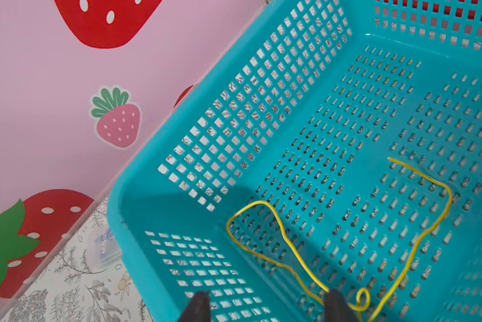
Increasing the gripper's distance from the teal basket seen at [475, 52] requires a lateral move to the left.
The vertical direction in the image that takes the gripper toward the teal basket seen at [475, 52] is up.
